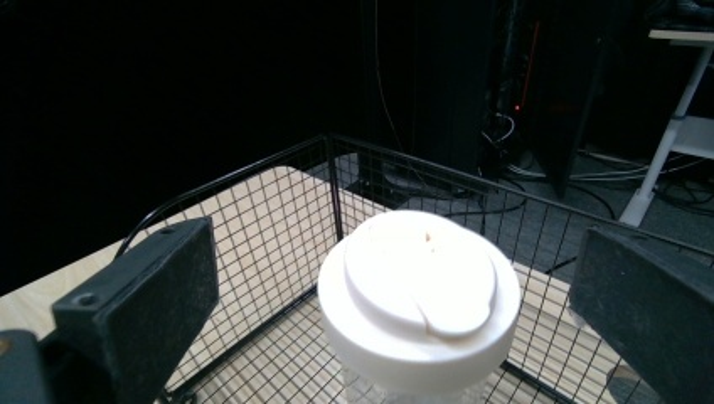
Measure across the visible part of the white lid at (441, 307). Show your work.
True size ≈ 7.8 cm
Endpoints: (319, 283), (514, 322)
Apparent size = √((514 - 319)² + (322 - 283)²) = 199 px
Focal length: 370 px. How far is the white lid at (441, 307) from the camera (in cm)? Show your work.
Distance from the camera = focal length · true size / apparent size = 370 · 7.8 / 199 = 14.5 cm
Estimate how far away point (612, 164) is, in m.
1.92
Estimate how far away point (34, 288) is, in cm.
42.2
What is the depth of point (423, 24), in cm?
141.3
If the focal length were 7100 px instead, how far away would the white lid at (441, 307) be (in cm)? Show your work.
Distance from the camera = focal length · true size / apparent size = 7100 · 7.8 / 199 = 278.3 cm
